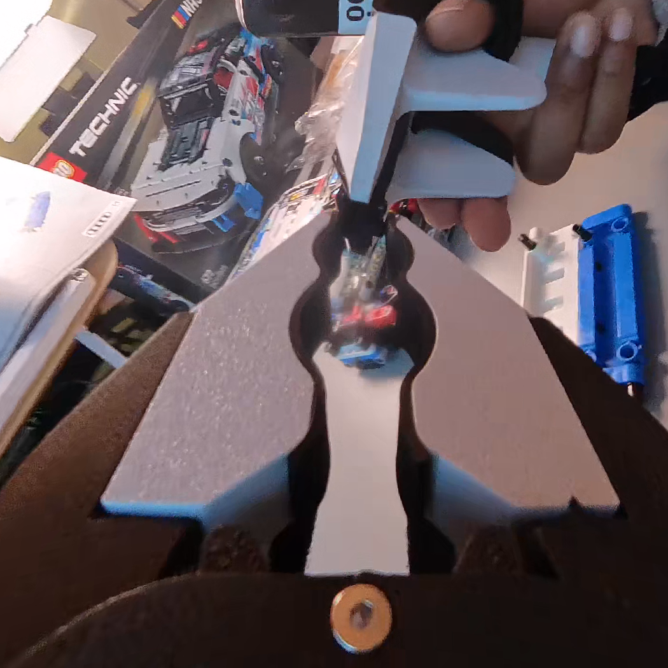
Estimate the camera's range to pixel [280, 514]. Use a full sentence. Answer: The depth at pixel [280, 514] is 76mm.
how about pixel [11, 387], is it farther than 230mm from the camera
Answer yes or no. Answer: yes
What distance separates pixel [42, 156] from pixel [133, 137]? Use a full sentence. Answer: The actual distance between pixel [42, 156] and pixel [133, 137] is close to 97mm.
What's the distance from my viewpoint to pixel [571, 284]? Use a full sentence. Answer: The camera's distance to pixel [571, 284] comes out to 227mm.
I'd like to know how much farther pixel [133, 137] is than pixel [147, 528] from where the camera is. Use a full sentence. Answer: Seen from the camera, pixel [133, 137] lies further off than pixel [147, 528] by about 525mm.
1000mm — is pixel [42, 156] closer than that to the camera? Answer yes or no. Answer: yes
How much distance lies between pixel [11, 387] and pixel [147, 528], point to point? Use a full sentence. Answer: The segment joining pixel [11, 387] and pixel [147, 528] has a length of 390mm.
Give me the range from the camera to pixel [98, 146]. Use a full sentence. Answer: The depth at pixel [98, 146] is 574mm.
